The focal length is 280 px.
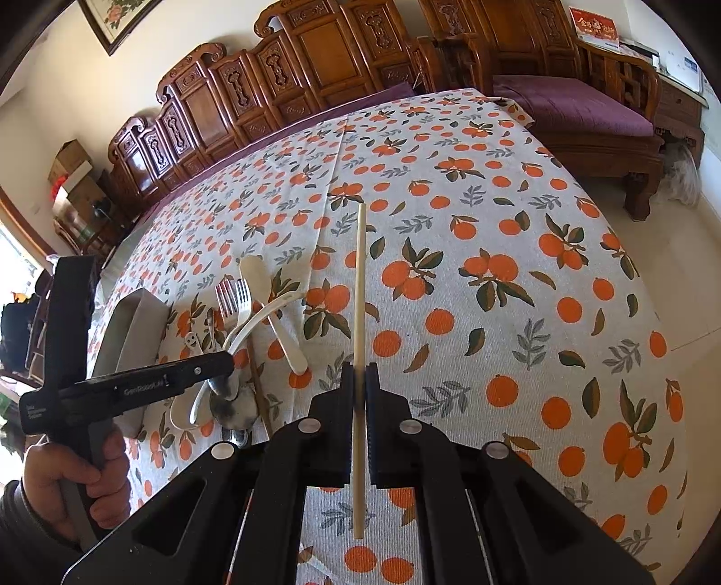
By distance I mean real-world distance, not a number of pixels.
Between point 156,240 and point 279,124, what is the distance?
0.875 metres

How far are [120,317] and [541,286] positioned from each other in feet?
1.841

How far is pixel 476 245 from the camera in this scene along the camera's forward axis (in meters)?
0.219

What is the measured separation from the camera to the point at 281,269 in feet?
0.950

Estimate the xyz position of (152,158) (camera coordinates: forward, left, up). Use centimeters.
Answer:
(121.5, 131.8, 92.9)

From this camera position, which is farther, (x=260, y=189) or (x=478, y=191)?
(x=260, y=189)

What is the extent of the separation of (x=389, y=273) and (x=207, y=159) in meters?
1.536

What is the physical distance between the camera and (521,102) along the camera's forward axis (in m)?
0.499

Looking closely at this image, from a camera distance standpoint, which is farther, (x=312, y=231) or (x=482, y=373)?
(x=312, y=231)

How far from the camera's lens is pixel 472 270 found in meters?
0.208

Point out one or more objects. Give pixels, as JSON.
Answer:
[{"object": "pale chopstick", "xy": [359, 288]}]

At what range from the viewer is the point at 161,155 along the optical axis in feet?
3.949

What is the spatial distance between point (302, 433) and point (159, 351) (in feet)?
1.129

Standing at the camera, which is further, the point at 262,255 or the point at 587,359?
the point at 262,255

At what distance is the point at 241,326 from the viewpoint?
0.848 ft

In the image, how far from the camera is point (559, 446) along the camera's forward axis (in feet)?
0.388

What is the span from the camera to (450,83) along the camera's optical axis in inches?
20.11

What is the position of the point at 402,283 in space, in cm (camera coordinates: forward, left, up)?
(22.5, -3.5, 1.7)
